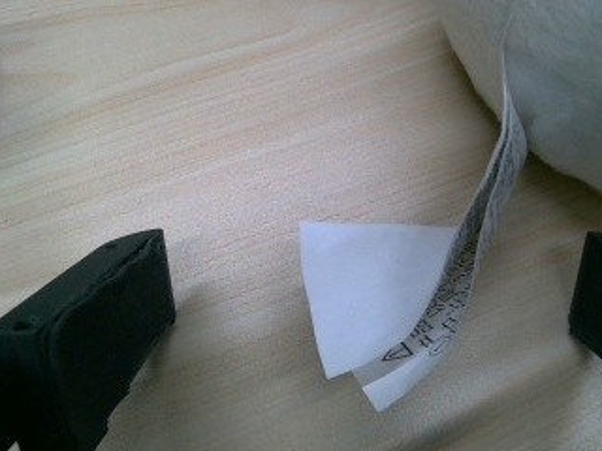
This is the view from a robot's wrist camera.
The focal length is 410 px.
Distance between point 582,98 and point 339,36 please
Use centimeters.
8.6 centimeters.
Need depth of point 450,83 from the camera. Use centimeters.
12.4 centimeters.
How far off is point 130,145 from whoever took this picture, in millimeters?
122 millimeters.
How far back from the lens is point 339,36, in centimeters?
13.7 centimeters.
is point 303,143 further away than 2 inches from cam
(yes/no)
Yes.
